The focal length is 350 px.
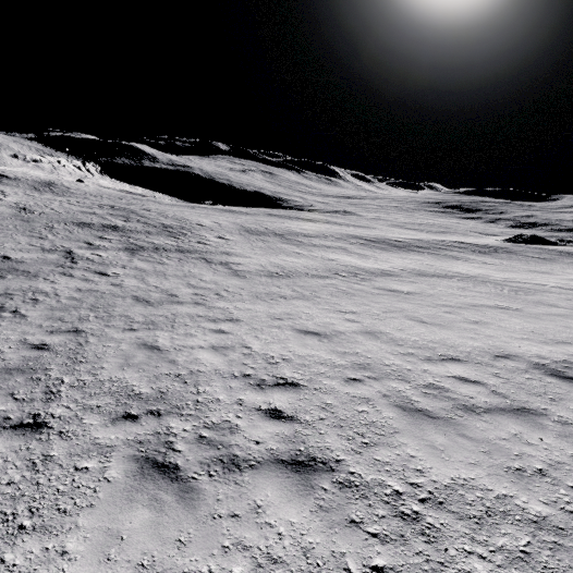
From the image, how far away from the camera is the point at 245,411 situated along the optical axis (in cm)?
564

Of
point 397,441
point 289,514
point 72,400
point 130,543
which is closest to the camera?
point 130,543

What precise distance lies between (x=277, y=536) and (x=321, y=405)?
8.53 ft

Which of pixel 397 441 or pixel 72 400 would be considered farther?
pixel 72 400

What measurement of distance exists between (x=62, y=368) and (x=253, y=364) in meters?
3.79

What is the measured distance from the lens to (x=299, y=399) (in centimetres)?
609

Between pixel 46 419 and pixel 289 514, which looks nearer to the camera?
pixel 289 514

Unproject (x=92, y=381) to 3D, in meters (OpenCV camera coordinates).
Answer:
(-3.62, 1.78, 6.35)

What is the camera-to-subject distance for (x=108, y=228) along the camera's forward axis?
81.8 ft

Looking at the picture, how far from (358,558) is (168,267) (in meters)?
15.5

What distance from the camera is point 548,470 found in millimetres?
4651

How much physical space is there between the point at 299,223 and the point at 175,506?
206 ft

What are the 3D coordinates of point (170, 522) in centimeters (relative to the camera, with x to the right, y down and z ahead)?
(-121, 246, 356)

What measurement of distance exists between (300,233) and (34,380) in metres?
29.9

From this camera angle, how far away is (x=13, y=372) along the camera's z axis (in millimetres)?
6555

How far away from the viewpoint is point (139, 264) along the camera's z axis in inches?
664

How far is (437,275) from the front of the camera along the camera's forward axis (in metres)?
22.1

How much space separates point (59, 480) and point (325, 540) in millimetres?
3142

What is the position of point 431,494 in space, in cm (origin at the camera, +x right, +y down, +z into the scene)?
(171, 245, 413)

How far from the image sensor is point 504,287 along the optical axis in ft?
62.6

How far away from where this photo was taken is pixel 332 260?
2355 cm

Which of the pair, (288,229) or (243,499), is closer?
(243,499)

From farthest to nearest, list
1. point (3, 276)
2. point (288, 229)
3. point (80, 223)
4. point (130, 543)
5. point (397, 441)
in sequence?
point (288, 229) → point (80, 223) → point (3, 276) → point (397, 441) → point (130, 543)
